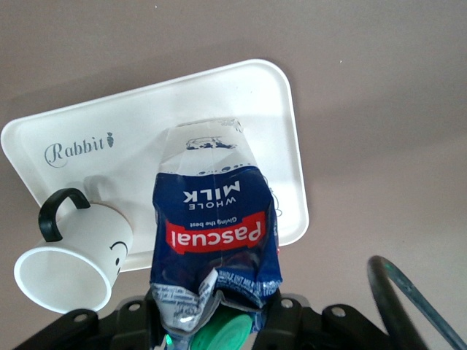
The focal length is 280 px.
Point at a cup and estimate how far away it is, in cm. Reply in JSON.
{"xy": [67, 273], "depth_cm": 30.9}
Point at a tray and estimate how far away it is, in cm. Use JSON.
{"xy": [99, 146], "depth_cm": 30.1}
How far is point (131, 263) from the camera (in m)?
0.375
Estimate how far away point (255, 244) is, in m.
0.130
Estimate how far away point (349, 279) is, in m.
0.395
